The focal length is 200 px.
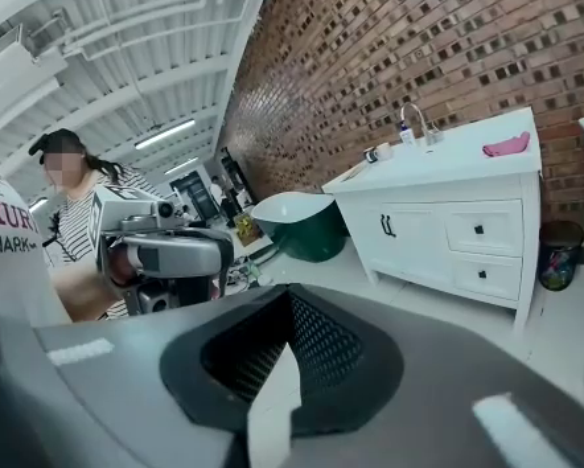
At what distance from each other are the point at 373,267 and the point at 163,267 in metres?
1.472

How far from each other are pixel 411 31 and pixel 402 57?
7.13 inches

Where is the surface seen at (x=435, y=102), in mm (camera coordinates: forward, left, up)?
(880, -889, 756)

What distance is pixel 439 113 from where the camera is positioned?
903mm

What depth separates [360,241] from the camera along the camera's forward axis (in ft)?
4.606

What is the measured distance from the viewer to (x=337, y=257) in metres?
2.205

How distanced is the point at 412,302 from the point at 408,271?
264mm

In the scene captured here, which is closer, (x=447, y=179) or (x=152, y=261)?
(x=152, y=261)

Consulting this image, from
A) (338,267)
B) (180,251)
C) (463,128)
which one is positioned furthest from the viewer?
(338,267)

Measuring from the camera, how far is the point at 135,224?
0.180m

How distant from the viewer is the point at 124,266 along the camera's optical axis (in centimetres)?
17.9

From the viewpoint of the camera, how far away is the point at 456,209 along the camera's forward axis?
67.5 cm

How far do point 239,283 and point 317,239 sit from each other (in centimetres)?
124.4

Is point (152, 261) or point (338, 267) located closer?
point (152, 261)

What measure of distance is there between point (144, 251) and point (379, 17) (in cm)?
166.3

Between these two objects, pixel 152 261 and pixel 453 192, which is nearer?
pixel 152 261

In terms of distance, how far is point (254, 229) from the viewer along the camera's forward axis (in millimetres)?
4017

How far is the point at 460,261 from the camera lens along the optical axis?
776 mm

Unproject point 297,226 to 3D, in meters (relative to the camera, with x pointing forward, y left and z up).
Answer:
(2.179, -0.064, 0.077)

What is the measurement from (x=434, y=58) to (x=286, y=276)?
7.807 ft

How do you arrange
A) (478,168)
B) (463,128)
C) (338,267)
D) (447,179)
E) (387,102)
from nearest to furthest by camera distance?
1. (478,168)
2. (447,179)
3. (463,128)
4. (387,102)
5. (338,267)

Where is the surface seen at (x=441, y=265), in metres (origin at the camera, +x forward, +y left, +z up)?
(0.881, -0.746, -0.185)

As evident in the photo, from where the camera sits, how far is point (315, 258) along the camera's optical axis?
232.2cm
